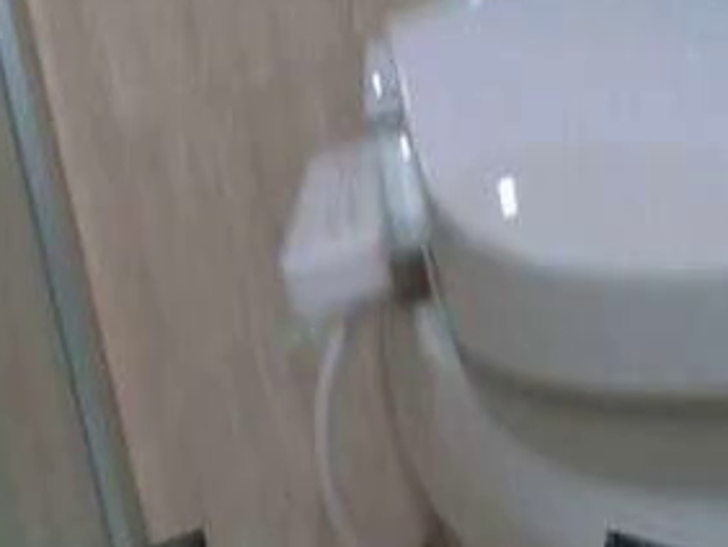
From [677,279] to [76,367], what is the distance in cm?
75.6

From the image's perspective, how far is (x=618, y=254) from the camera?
1.142 feet

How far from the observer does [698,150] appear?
389mm

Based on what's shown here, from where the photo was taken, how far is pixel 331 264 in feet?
1.615

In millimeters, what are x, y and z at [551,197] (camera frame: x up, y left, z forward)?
(28, -91, 407)

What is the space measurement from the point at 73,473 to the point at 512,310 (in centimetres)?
64.9

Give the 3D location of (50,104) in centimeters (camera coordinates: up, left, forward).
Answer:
(14.6, 35.8, 95.8)

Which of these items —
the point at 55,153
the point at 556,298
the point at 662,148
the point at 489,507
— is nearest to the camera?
the point at 556,298

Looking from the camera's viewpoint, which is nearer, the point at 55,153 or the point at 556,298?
the point at 556,298

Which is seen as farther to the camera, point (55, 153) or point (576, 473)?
point (55, 153)

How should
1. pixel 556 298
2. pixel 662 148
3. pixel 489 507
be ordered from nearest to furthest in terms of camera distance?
1. pixel 556 298
2. pixel 662 148
3. pixel 489 507

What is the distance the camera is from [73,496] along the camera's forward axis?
897 millimetres

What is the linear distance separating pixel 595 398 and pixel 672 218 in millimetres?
68

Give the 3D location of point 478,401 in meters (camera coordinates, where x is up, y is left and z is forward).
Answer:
(-0.051, -0.062, 0.447)

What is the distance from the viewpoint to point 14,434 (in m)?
0.866

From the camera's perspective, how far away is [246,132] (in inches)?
37.84

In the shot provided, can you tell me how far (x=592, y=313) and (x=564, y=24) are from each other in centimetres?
25.7

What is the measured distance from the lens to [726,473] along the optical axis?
0.333m

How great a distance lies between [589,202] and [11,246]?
689 millimetres

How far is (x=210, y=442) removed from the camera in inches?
39.22

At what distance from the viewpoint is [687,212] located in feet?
1.154

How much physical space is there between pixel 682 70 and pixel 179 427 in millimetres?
701

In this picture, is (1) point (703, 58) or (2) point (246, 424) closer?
(1) point (703, 58)
